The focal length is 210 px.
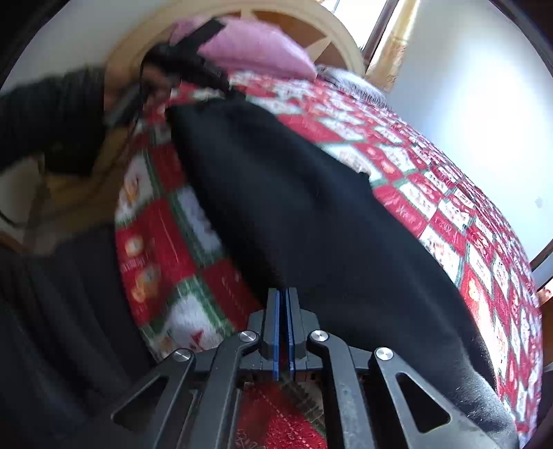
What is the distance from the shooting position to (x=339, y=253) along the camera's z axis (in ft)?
0.49

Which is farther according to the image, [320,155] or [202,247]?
[320,155]

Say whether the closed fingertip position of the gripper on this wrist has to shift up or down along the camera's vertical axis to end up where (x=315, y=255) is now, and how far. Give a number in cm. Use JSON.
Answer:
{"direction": "up", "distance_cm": 2.4}

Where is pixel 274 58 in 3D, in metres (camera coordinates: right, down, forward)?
(-0.014, -0.648, 0.569)

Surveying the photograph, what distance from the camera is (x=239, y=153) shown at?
0.20m

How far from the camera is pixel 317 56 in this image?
39.59 inches

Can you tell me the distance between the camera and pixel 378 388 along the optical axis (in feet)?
0.17

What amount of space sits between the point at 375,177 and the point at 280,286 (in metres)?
0.23

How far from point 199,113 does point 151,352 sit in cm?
26.8

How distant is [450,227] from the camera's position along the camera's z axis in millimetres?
282

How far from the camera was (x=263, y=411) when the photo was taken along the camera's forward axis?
3.86 inches

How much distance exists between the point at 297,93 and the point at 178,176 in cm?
47.7

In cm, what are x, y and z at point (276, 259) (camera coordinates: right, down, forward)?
(-0.1, 1.4, 13.9)

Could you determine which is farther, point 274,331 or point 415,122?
point 415,122

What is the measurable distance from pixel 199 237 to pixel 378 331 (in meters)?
0.15

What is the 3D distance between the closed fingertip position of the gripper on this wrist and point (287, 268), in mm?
19

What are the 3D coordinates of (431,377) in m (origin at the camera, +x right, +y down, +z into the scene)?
(0.109, 0.100, 0.096)

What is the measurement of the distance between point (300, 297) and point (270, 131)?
7.54 inches

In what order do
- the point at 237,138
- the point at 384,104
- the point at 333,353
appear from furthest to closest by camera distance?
the point at 384,104
the point at 237,138
the point at 333,353

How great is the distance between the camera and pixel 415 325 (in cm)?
12.4

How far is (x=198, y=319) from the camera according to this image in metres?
0.13

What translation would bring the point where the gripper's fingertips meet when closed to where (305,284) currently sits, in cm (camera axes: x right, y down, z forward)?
(1.6, -0.6, 0.5)

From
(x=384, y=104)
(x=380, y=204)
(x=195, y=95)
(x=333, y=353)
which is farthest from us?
(x=384, y=104)

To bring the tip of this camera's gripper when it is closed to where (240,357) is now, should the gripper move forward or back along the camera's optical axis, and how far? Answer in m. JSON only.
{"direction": "back", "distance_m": 0.063}

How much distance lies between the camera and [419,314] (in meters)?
0.13

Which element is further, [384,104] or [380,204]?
[384,104]

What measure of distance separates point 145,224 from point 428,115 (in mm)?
2534
